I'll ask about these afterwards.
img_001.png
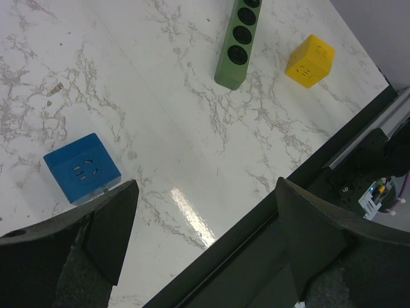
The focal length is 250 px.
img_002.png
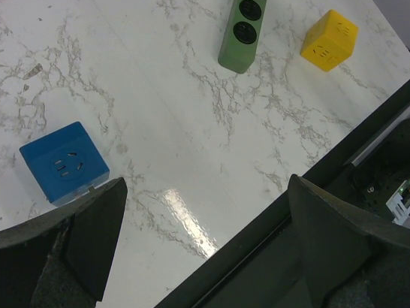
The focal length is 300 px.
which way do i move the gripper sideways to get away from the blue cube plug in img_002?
right
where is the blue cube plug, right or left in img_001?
left
